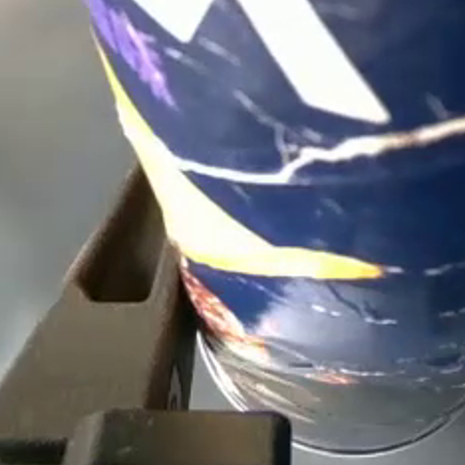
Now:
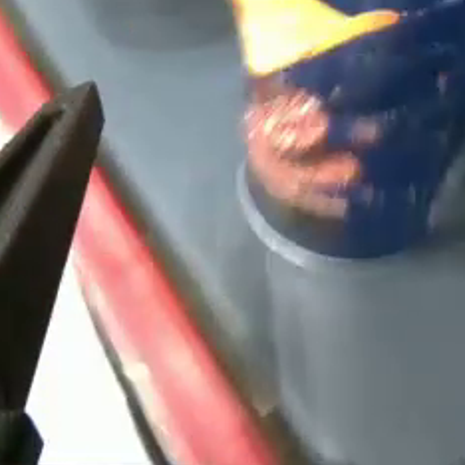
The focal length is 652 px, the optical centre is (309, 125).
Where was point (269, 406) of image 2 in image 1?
out of view
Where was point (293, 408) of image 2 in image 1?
out of view
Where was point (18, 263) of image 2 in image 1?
on the gripper
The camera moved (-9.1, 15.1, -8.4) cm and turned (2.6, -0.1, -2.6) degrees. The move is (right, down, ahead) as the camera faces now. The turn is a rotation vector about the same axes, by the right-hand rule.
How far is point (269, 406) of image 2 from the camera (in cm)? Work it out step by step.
Match in image 1: out of view, so can't triangulate
Estimated depth ≈ 16.8 cm
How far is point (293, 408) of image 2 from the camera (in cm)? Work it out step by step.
Match in image 1: out of view, so can't triangulate
Estimated depth ≈ 16.8 cm
